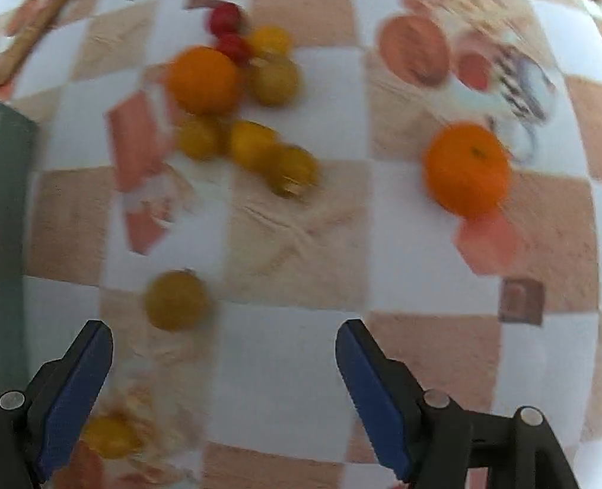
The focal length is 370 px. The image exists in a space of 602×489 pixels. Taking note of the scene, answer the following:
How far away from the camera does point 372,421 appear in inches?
3.28

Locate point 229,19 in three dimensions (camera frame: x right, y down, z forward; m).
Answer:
(-0.033, -0.121, 0.167)

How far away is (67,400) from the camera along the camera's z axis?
66mm

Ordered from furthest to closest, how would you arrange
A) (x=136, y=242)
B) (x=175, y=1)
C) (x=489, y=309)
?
1. (x=175, y=1)
2. (x=136, y=242)
3. (x=489, y=309)

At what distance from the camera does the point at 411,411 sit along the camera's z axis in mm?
74

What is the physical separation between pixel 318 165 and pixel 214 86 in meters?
0.059

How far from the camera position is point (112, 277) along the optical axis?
16.5 cm

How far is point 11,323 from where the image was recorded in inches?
6.05

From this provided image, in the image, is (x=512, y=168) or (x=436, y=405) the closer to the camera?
(x=436, y=405)

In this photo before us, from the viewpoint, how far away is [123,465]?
14.7cm

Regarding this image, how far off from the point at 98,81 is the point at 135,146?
6.5cm

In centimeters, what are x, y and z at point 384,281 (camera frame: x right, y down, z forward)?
(3.6, 1.6, 15.3)

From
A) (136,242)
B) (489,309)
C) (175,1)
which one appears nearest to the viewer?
(489,309)

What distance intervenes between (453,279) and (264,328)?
8.5 cm

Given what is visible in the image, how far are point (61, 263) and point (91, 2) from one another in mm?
216

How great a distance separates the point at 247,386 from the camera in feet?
0.493

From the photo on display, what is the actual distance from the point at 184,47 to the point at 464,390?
0.233 m

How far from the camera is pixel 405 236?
0.155 meters

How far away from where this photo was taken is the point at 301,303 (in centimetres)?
15.5

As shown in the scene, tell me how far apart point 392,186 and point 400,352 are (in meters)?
0.072

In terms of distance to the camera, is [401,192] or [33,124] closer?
[401,192]

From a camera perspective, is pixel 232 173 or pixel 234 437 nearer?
pixel 234 437

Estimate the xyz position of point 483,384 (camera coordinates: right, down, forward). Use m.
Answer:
(0.084, 0.061, 0.140)
